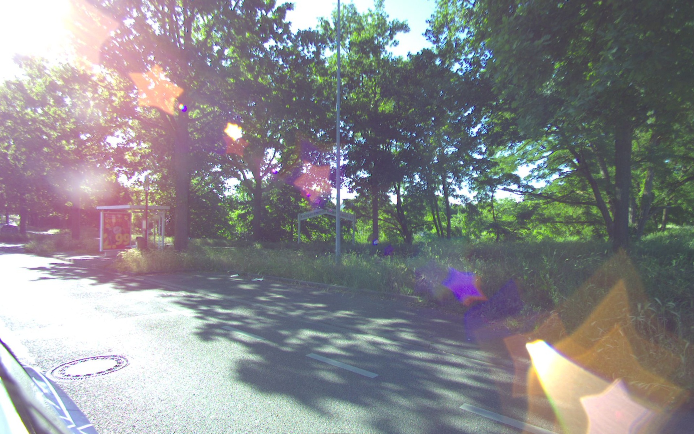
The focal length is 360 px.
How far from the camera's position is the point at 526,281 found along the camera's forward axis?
616 cm

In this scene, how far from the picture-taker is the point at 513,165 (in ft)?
92.1

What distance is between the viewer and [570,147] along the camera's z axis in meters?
19.7

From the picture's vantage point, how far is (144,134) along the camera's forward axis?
2504 centimetres

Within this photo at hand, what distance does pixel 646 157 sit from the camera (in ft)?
57.7

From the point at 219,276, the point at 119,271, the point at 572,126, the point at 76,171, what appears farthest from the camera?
the point at 76,171

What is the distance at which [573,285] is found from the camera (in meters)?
4.93

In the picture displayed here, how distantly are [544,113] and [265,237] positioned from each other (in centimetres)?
2390

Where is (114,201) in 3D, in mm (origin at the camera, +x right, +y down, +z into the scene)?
(-35664, -2132, 56464)

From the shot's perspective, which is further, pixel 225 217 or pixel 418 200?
pixel 225 217

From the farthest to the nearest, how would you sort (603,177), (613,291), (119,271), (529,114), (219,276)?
(603,177) → (119,271) → (219,276) → (613,291) → (529,114)

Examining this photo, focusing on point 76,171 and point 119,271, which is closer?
point 119,271

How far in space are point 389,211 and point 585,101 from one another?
1026 inches

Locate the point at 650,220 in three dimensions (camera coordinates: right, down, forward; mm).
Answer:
(18251, 295, 21306)

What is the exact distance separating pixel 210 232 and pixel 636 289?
99.4 feet

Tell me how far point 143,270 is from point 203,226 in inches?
838

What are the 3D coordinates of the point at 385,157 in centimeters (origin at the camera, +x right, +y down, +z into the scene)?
(169, -219, 1406)

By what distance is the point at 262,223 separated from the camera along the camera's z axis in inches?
1013

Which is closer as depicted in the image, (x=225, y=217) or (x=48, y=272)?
(x=48, y=272)

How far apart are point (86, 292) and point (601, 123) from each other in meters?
12.8

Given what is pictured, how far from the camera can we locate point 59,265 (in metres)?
15.9

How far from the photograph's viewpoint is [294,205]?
103 feet

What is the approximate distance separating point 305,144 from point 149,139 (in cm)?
1790
